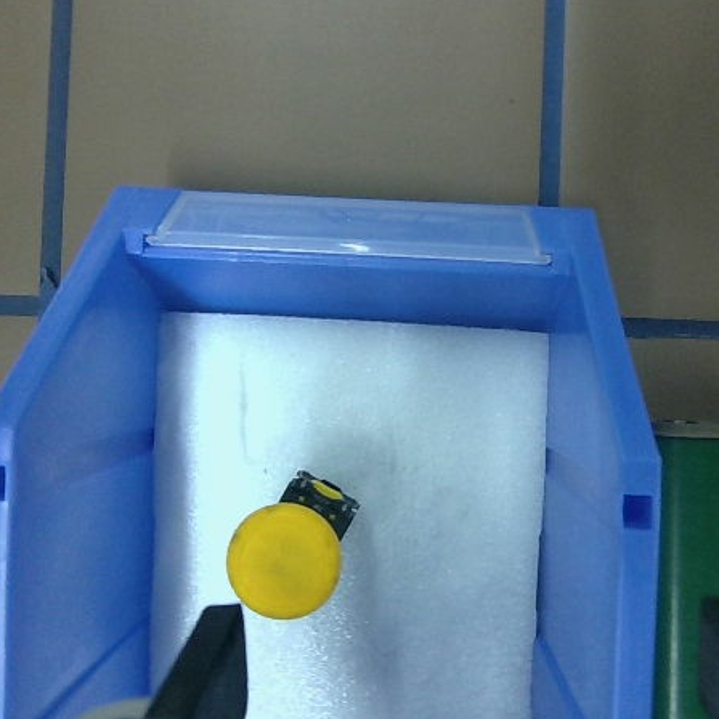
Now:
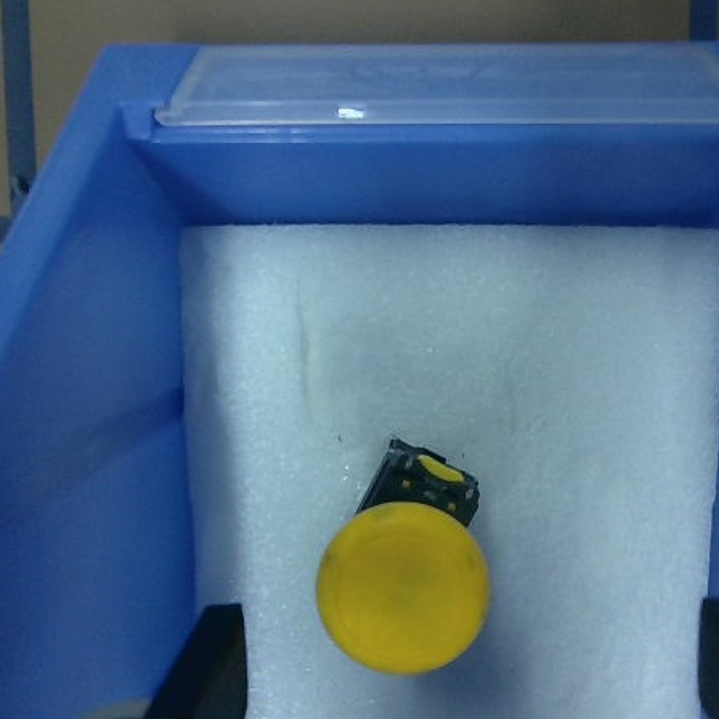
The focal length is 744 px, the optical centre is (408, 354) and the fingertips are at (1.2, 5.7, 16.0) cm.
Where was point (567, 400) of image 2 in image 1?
[433, 451]
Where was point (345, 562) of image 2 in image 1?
[246, 540]
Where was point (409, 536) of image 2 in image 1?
[289, 524]
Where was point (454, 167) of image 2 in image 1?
[352, 282]
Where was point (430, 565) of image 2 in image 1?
[301, 544]
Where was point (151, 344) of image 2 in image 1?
[134, 394]
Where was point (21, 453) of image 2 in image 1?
[42, 452]
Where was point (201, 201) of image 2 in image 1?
[175, 296]
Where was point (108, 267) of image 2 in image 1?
[108, 339]
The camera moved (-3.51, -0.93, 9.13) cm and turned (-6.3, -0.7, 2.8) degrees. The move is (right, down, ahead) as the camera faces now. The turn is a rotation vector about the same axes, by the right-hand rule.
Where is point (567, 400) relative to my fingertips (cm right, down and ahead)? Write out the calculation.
In image 1: (433, 451)
Lens distortion: small
Without the rotation = (433, 451) rotated by (6.3, 0.7, -2.8) degrees = (445, 367)
Disparity in x = 445 - 567 = -122 px
Pixels from centre = 445 - 408 = 37 px
Depth = (focal length * move right - pixels from centre * move ahead) / disparity = (744 * (-3.51) - 37 * 9.13) / (-122) = (-2611.44 - 337.81) / (-122) = -2949.25 / (-122) = 24.2 cm
Right of the camera = (x - centre x) * depth / focal length = (567 - 408) * 24.2 / 744 = 5.2 cm
Down from the camera = (y - centre y) * depth / focal length = (400 - 354) * 24.2 / 744 = 1.5 cm
From the fingertips = (right, down, depth) - fingertips = (5.2, 1.5, 24.2) - (1.2, 5.7, 16.0) = (4.0, -4.2, 8.2) cm
If I closed now, would that point be between the fingertips? no
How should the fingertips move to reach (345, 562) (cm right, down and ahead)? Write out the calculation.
In image 1: (246, 540)
Lens distortion: small
Without the rotation = (246, 540) rotated by (6.3, 0.7, -2.8) degrees = (266, 462)
Disparity in y = 462 - 562 = -100 px
Pixels from centre = 462 - 354 = 108 px
Depth = (focal length * move down - pixels from centre * move ahead) / disparity = (744 * (-0.93) - 108 * 9.13) / (-100) = (-691.92 - 986.04) / (-100) = -1677.96 / (-100) = 16.8 cm
Right of the camera = (x - centre x) * depth / focal length = (345 - 408) * 16.8 / 744 = -1.4 cm
Down from the camera = (y - centre y) * depth / focal length = (562 - 354) * 16.8 / 744 = 4.7 cm
From the fingertips = (right, down, depth) - fingertips = (-1.4, 4.7, 16.8) - (1.2, 5.7, 16.0) = (-2.6, -1.0, 0.8) cm
If I closed now, would that point be between the fingertips? maybe
